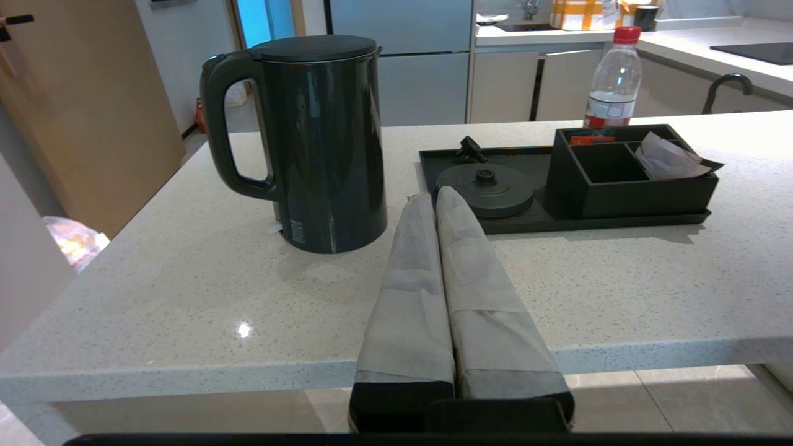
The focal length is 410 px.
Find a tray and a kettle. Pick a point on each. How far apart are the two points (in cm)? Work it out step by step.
Tray: pixel (514, 220), depth ≈ 54.0 cm
Kettle: pixel (316, 136), depth ≈ 41.2 cm
Gap across the image ≈ 25.2 cm
Depth gap = 54.0 − 41.2 = 12.8 cm
Straight-line distance = √(gap across the image² + depth gap²) = √(25.2² + 12.8²) = 28.3 cm
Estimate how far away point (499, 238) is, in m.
0.509
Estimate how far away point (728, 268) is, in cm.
45.2
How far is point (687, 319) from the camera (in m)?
0.390
